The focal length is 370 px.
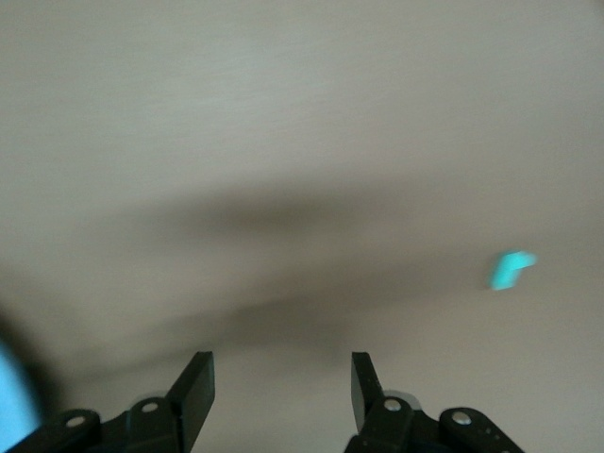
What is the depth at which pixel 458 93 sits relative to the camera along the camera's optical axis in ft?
0.705

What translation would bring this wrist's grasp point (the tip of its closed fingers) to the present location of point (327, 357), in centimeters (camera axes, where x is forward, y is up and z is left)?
(7.4, -2.0, -2.5)

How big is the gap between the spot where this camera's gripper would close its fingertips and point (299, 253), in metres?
0.075

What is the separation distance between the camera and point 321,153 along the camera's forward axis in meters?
0.211

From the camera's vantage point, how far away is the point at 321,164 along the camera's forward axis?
0.698ft

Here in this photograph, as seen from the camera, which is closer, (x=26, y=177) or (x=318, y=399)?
(x=26, y=177)

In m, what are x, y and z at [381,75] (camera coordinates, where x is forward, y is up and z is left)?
(0.207, 0.088, -0.044)

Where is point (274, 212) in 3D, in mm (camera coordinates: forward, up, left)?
(215, 10, 18)

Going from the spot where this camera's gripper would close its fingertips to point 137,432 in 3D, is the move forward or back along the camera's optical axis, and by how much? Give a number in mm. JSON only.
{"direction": "back", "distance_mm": 66}

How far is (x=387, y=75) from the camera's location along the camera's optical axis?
0.207 m

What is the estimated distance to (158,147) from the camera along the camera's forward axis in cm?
20.0

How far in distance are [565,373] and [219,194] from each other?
0.277 metres

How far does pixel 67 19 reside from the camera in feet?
0.597

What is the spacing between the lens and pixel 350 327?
0.236m

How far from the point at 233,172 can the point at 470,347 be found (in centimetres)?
19.7

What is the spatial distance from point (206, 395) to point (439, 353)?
0.168m

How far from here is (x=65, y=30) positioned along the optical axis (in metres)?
0.183

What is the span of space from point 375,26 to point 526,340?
0.230m

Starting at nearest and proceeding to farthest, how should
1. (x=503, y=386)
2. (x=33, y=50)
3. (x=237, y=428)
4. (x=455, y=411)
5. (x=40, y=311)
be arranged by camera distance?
1. (x=455, y=411)
2. (x=33, y=50)
3. (x=40, y=311)
4. (x=237, y=428)
5. (x=503, y=386)

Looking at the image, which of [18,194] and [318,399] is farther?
[318,399]

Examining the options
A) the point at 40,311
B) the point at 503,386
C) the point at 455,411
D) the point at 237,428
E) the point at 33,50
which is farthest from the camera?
the point at 503,386

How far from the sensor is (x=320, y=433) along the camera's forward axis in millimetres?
249

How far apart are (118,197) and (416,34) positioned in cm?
19.1

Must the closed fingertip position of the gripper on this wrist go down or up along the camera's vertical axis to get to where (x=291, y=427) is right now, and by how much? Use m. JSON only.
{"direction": "down", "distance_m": 0.071}

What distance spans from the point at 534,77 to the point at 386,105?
0.094 metres

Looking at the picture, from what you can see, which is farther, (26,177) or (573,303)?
(573,303)

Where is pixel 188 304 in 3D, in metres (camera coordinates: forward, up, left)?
(0.219, -0.044, 0.070)
